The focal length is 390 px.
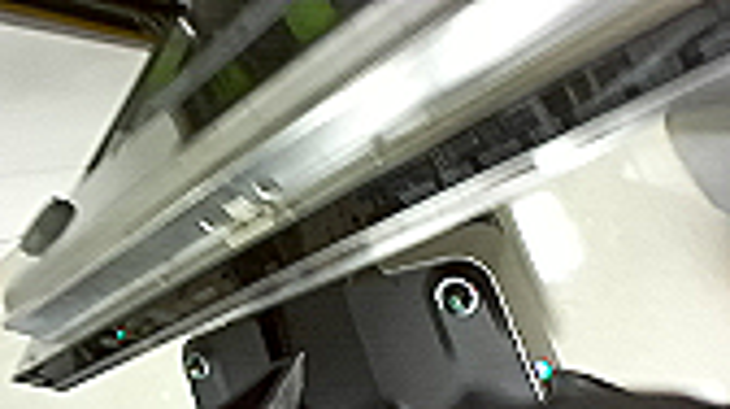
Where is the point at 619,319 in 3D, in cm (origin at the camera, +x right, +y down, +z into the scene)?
(48.0, 21.7, 73.8)

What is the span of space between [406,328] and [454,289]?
97 mm

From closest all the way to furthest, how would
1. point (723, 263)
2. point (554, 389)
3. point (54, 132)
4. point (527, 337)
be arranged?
1. point (554, 389)
2. point (527, 337)
3. point (723, 263)
4. point (54, 132)

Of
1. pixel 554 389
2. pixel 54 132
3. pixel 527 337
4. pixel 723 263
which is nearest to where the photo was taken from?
pixel 554 389

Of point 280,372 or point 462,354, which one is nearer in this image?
point 280,372

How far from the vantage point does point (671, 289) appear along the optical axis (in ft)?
2.297

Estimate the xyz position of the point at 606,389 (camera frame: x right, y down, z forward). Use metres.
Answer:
(0.052, 0.039, 0.083)

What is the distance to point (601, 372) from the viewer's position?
0.760m

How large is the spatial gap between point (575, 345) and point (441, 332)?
0.393 metres

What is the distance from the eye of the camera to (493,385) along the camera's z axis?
0.535 meters

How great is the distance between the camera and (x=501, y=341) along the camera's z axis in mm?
522

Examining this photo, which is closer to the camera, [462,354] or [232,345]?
[462,354]

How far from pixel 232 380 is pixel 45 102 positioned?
2.042 feet

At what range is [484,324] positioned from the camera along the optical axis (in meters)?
0.527

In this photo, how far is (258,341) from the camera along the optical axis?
2.301 feet

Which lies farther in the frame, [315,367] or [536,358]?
[315,367]

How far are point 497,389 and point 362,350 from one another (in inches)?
7.81

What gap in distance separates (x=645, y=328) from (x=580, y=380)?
0.813m

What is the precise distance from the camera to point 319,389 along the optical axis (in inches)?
26.99

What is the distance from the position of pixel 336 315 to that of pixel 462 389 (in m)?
0.227

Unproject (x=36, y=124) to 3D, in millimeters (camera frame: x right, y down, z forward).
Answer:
(-642, -158, 770)

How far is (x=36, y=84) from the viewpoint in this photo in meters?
0.664

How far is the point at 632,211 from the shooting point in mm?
694
